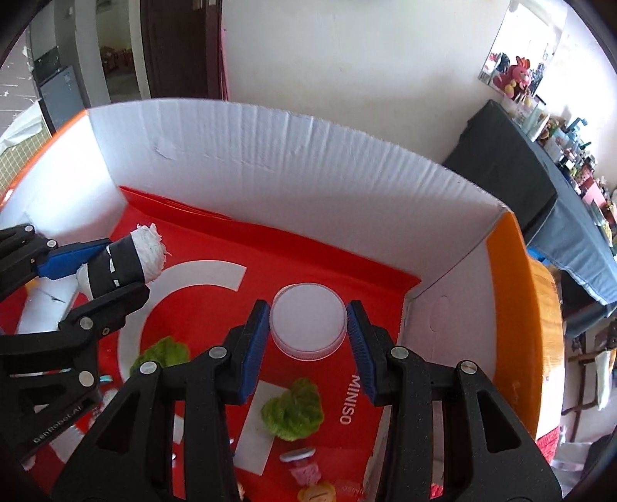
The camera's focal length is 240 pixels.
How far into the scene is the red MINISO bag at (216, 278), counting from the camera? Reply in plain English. The depth is 16.2cm.
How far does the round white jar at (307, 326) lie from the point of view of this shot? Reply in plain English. Roughly 10.7cm.
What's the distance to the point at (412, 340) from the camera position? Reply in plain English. I'd estimate 14.3cm.
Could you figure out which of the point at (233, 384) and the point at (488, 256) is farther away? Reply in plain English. It would be the point at (488, 256).
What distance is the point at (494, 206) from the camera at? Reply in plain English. About 8.7cm from the camera.
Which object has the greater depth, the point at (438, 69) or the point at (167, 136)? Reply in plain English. It would be the point at (438, 69).
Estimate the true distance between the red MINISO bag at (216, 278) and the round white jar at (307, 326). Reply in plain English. roughly 8.6cm
